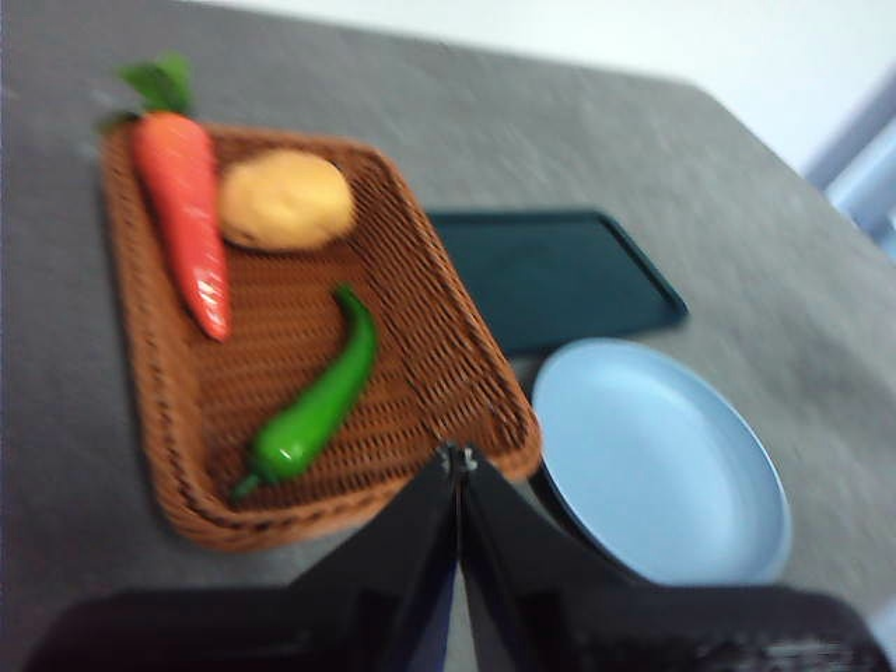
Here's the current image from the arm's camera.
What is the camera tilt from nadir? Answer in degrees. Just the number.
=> 47
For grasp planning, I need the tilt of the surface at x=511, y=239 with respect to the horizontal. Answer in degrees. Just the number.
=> 0
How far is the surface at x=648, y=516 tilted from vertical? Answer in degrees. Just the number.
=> 90
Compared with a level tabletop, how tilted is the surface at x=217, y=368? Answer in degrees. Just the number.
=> 2
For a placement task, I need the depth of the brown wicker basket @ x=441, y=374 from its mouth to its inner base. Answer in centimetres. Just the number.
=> 5.5
